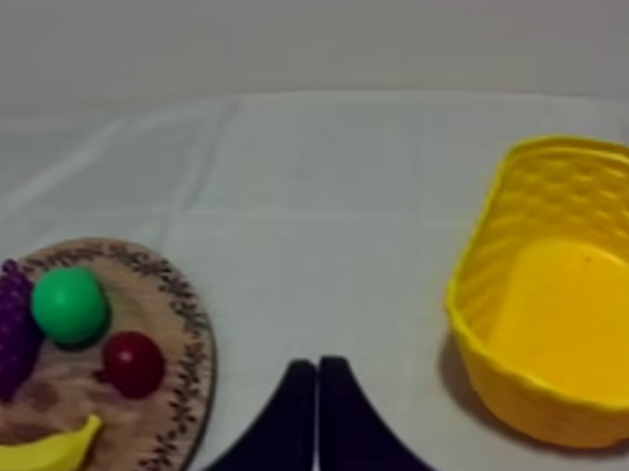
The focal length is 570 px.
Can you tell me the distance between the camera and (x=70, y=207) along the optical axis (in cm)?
58.6

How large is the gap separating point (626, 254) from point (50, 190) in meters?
0.611

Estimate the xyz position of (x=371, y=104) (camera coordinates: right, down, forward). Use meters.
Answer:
(0.064, -0.150, 0.635)

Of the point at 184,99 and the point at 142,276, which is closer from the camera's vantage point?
the point at 142,276

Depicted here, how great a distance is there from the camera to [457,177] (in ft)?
1.787

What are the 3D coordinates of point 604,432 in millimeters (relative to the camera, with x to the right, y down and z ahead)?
(180, 123, 304)

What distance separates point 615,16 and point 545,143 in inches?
10.51

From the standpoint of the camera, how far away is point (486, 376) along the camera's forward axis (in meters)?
0.321

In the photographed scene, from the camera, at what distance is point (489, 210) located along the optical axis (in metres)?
0.382

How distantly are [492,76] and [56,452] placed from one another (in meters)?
0.587

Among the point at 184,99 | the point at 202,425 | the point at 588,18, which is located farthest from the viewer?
the point at 184,99

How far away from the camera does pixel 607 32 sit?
1.821ft

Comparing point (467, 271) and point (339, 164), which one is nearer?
point (467, 271)

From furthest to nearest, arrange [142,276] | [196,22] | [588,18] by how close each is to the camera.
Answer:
[196,22] → [588,18] → [142,276]

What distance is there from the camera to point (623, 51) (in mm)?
566

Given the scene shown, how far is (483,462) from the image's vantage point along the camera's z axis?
0.364 metres

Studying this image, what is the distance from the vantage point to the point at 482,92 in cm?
63.3

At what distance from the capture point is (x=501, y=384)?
313 mm

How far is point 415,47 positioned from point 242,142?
222 millimetres

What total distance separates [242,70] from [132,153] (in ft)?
0.544

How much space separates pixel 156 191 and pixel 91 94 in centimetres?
23.7

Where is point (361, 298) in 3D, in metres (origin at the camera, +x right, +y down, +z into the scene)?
(0.039, 0.052, 0.468)

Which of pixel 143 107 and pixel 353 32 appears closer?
pixel 353 32
